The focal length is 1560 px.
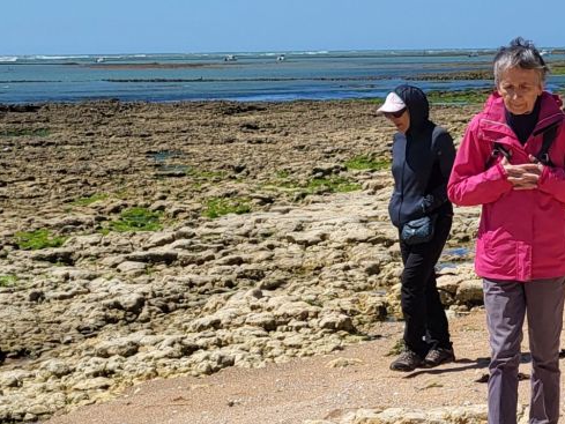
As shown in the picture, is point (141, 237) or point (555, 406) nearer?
point (555, 406)

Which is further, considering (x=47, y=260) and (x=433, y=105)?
(x=433, y=105)

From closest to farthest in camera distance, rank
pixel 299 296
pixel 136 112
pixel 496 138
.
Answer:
pixel 496 138, pixel 299 296, pixel 136 112

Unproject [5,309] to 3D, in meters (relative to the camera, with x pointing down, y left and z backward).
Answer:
(0.62, 1.75, -10.49)

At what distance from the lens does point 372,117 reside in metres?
35.7

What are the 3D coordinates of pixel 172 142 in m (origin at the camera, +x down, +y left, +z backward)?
(-1.22, 1.88, -28.11)

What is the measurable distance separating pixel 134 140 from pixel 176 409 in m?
21.8

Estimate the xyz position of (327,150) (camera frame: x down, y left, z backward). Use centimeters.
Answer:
(-92, -68, -2366)

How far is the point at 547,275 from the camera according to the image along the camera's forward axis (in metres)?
4.89

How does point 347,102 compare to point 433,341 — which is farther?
point 347,102

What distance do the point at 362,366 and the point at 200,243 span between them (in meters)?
5.26

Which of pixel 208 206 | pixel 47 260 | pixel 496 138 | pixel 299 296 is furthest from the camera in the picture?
pixel 208 206

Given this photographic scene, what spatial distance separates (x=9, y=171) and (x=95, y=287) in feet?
36.0

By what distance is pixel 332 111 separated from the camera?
1553 inches

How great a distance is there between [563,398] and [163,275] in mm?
5610

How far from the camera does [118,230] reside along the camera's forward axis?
14679 mm

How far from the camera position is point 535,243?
4858mm

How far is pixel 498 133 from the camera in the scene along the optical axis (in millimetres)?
4862

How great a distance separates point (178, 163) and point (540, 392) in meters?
18.1

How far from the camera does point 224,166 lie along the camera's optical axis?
2168 cm

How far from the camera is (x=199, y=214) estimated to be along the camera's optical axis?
51.7ft

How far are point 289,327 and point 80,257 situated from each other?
13.8 ft

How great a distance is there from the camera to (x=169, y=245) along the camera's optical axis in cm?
1297
